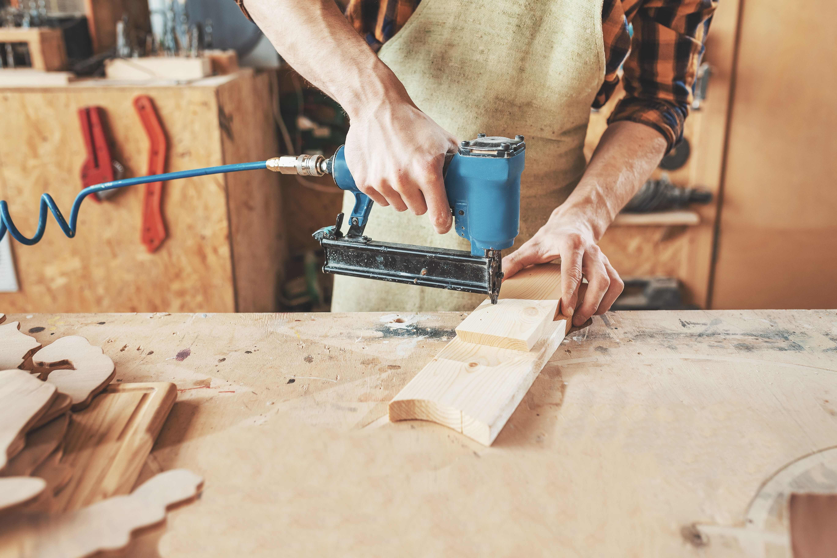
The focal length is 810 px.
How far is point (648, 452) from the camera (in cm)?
72.7
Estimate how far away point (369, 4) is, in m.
1.097
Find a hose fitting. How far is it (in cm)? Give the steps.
Pixel: (299, 165)
Edge pixels: (267, 164), (326, 166)
Span in pixels = sqrt((326 - 267)^2 + (166 - 164)^2) = 59 px
Real span: about 6.6 cm
Distance = focal length * real span / span in pixels = 810 * 6.6 / 59 = 90.6 cm
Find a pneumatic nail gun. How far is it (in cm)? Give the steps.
Pixel: (470, 212)
Edge pixels: (315, 234), (518, 212)
Span in pixels = sqrt((518 - 315)^2 + (234 - 212)^2) = 204 px
Real span: about 22.5 cm
Distance = focal length * real span / span in pixels = 810 * 22.5 / 204 = 89.3 cm
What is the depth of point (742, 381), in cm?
82.9
